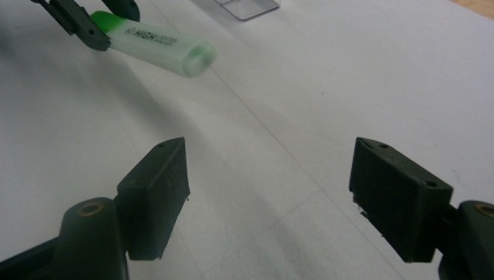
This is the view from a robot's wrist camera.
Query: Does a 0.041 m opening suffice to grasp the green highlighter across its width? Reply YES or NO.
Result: YES
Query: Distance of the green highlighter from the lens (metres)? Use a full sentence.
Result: From the viewpoint of this photo, the green highlighter is 0.146 m away.
